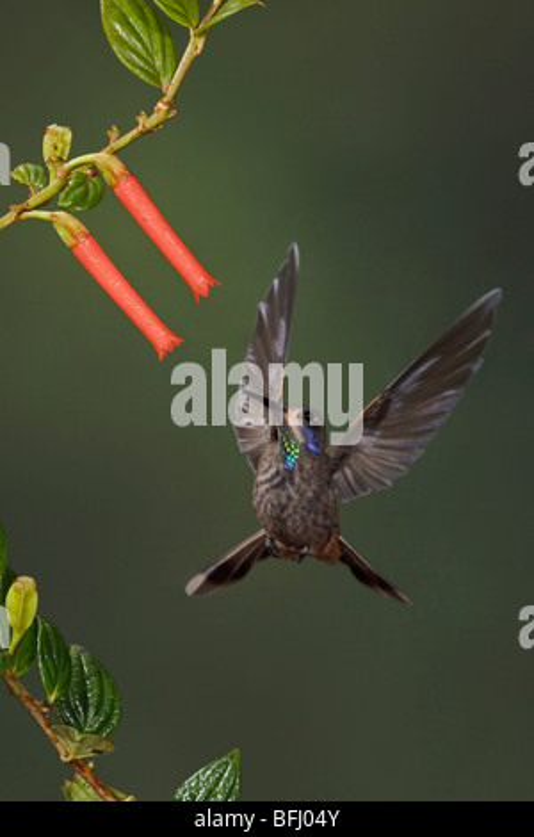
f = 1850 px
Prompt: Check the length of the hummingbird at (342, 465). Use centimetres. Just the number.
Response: 11.4

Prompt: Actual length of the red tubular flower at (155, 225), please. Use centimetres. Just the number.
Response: 4.3

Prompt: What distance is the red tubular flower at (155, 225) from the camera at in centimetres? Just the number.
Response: 45.1

